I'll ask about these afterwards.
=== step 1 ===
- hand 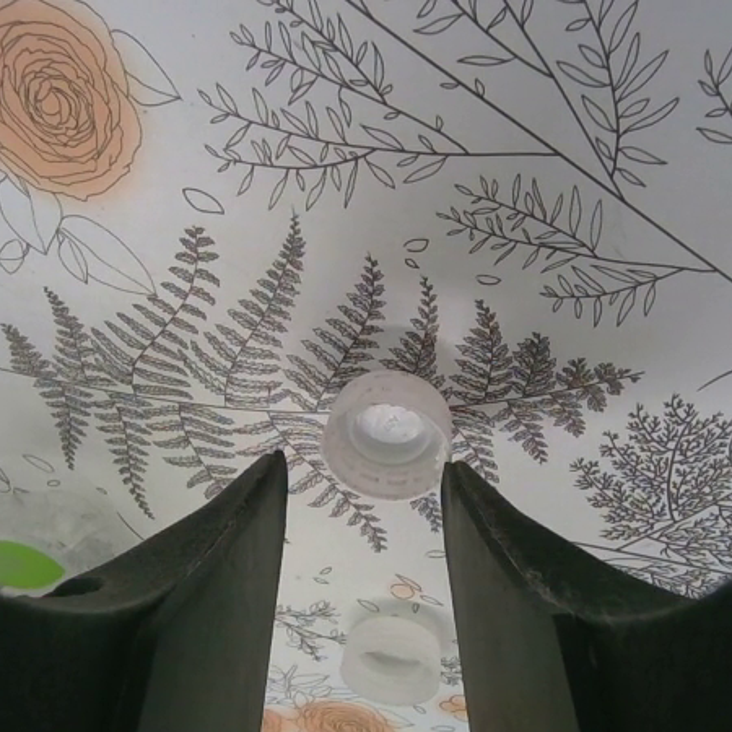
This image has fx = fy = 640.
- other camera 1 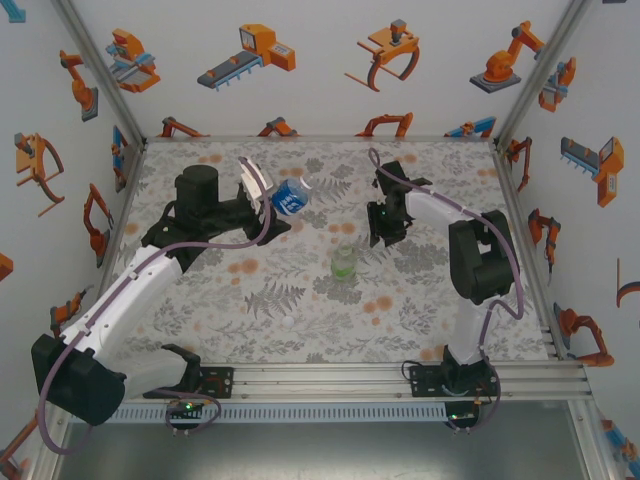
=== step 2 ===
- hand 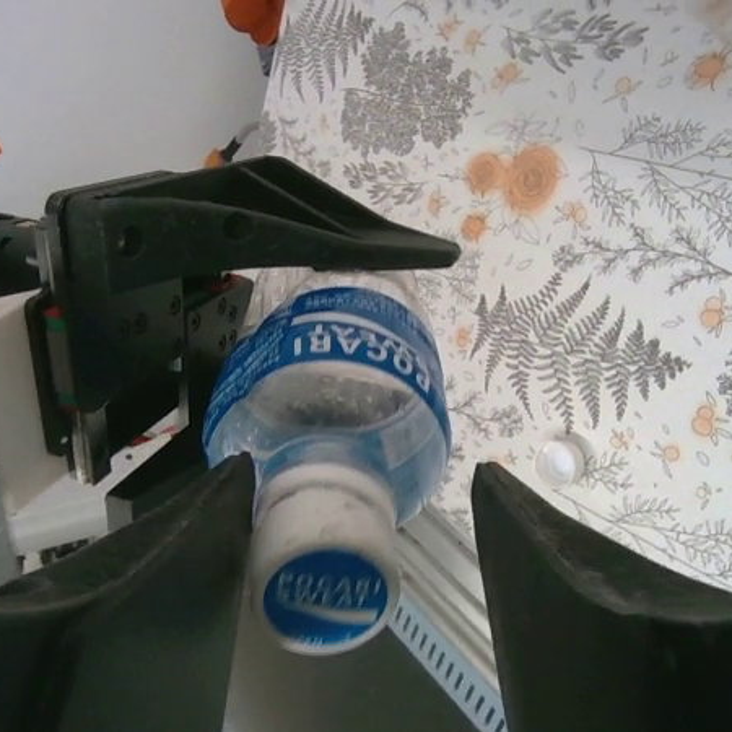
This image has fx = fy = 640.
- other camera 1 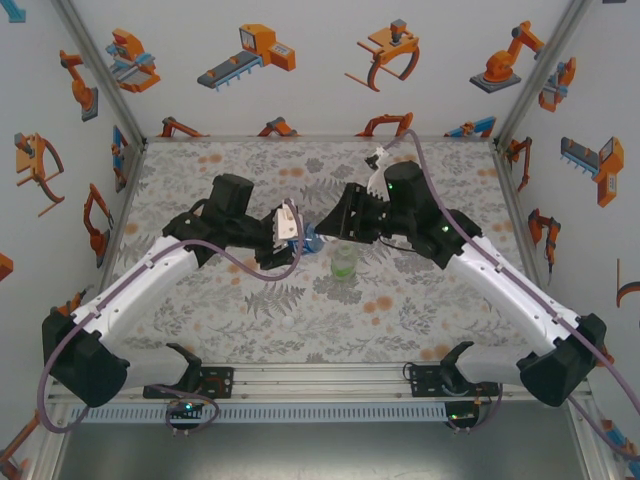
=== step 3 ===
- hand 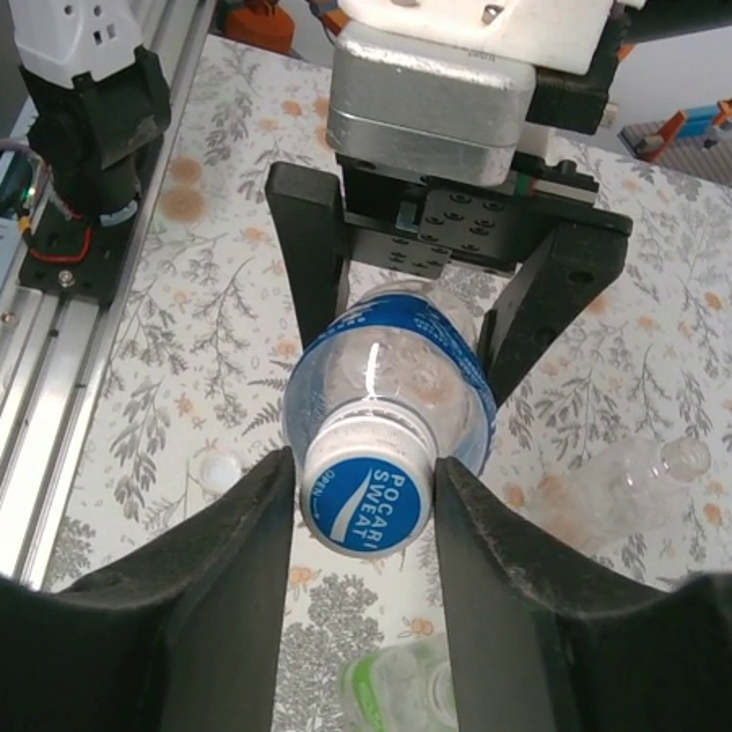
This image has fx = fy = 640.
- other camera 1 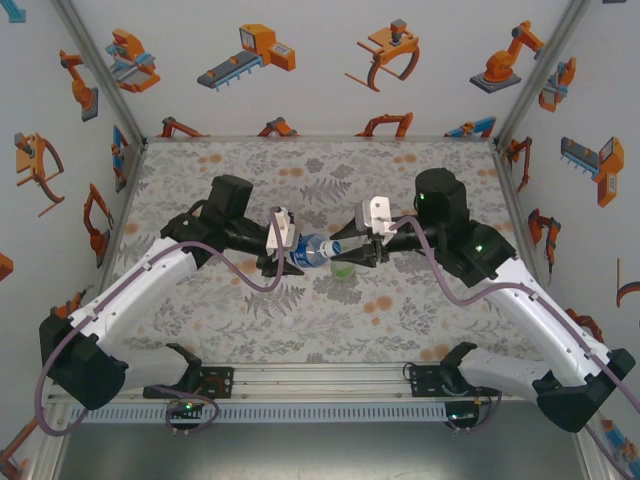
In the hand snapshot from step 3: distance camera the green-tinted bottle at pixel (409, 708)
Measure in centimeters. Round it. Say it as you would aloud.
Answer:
thirty-two centimetres
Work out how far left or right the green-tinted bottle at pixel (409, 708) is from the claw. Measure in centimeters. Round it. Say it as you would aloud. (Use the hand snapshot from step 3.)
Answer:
two centimetres to the right
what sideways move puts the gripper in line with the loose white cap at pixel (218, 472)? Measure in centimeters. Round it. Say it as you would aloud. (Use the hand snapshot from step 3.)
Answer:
eleven centimetres to the left
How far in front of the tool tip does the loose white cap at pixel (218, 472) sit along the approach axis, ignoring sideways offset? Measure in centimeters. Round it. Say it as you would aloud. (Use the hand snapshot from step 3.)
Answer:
eighteen centimetres
